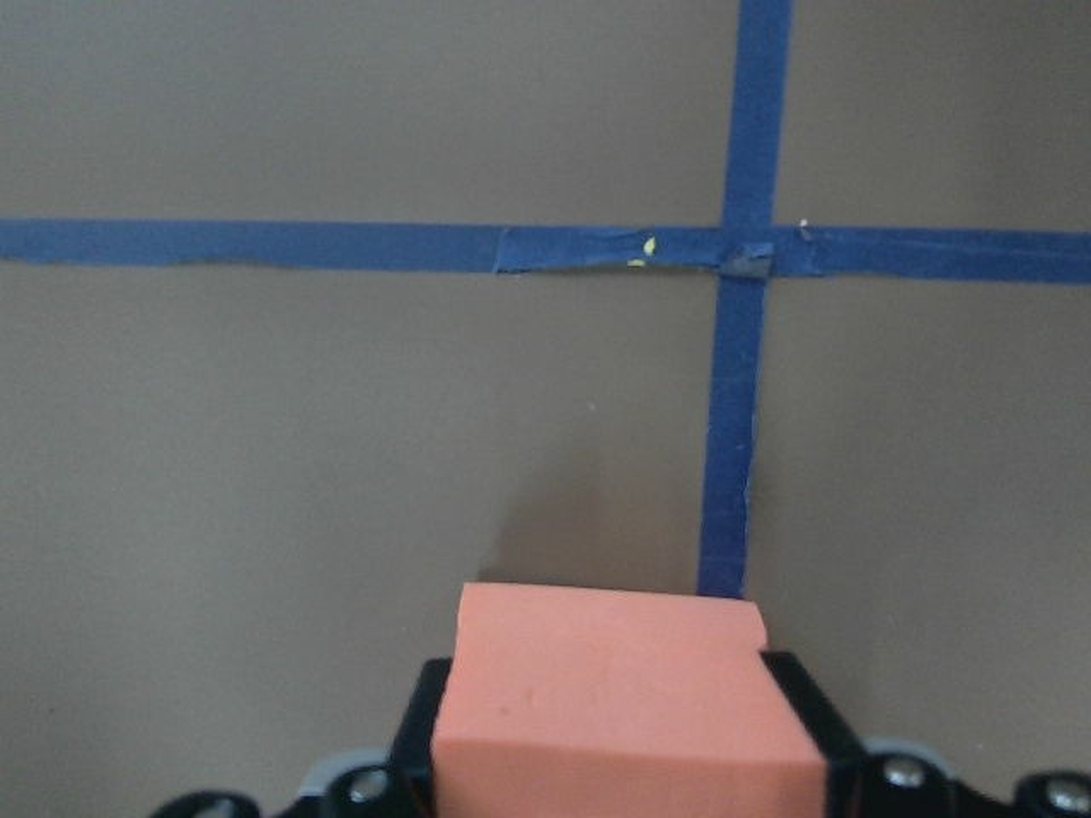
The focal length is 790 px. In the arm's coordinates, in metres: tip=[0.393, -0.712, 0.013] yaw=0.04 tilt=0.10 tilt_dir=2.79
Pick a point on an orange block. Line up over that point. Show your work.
Orange block: at (597, 702)
Spot straight below the gripper: (608, 696)
Error right in the image ~ -0.002 m
Error up in the image ~ 0.012 m
Image right, in the arm's axes = (cos(yaw), sin(yaw)) = (cos(0.04), sin(0.04)) = (0.999, 0.040)
Image up, in the arm's axes = (-sin(yaw), cos(yaw)) = (-0.040, 0.999)
Move = error right * image right + error up * image up = -0.002 * (0.999, 0.040) + 0.012 * (-0.040, 0.999) = (-0.002, 0.012) m
Target = tip + move = (0.393, -0.712) + (-0.002, 0.012) = (0.391, -0.700) m
Length of the move = sqrt((-0.002)**2 + 0.012**2) = 0.012 m
Lined up before the move (within 0.02 m)? 0.012 < 0.02, so yes
